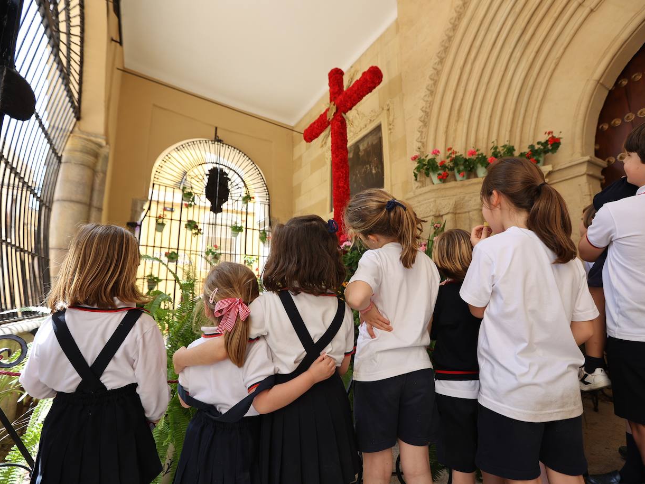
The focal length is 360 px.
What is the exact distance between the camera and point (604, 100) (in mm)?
3561

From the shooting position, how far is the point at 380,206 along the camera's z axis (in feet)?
4.93

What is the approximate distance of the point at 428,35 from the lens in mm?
5001

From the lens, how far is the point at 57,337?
1.18 metres

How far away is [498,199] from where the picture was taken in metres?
1.40

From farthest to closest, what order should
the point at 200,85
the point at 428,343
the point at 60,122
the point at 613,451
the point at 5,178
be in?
1. the point at 200,85
2. the point at 60,122
3. the point at 5,178
4. the point at 613,451
5. the point at 428,343

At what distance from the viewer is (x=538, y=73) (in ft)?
12.9

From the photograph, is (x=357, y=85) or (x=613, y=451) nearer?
(x=613, y=451)

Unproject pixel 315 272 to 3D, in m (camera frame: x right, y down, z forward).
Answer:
(-0.02, 0.11, 1.30)

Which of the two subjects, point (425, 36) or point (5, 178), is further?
point (425, 36)

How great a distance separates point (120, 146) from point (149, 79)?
5.48 ft

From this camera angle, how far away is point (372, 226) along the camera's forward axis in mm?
1502

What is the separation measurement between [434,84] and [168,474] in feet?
16.5

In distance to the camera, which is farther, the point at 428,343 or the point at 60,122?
the point at 60,122

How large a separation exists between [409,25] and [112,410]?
5.88 metres

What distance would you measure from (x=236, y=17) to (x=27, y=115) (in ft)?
22.2

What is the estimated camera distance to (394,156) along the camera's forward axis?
242 inches

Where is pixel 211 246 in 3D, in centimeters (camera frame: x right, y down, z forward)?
(-253, 10, 846)

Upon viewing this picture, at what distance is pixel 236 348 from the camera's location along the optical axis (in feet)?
3.82

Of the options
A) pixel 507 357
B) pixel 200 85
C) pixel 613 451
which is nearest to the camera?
pixel 507 357

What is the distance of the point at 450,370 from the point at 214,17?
7263 millimetres

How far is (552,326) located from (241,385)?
3.47 ft

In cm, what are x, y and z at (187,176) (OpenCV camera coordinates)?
(-299, -146, 821)
